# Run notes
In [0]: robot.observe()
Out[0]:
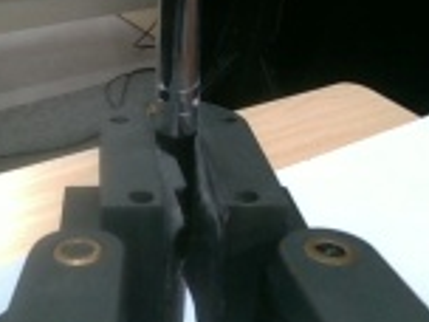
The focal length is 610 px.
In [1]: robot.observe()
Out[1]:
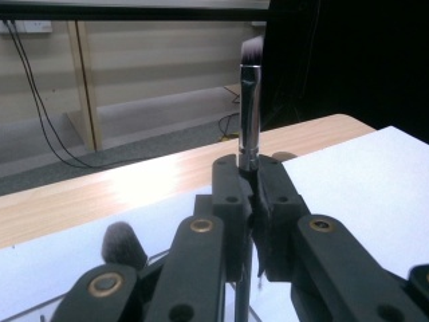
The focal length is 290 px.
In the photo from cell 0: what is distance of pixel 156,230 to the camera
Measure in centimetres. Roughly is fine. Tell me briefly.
Pixel 156,230 sits 8 cm from the camera.
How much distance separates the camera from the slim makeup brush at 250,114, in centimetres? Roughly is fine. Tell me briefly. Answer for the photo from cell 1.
From the lens, the slim makeup brush at 250,114 is about 9 cm away.
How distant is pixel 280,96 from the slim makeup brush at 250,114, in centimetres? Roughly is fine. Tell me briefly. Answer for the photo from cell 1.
The distance of the slim makeup brush at 250,114 from pixel 280,96 is about 140 cm.
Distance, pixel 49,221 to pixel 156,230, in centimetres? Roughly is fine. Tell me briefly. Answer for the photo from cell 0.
The distance separating pixel 49,221 and pixel 156,230 is roughly 34 cm.
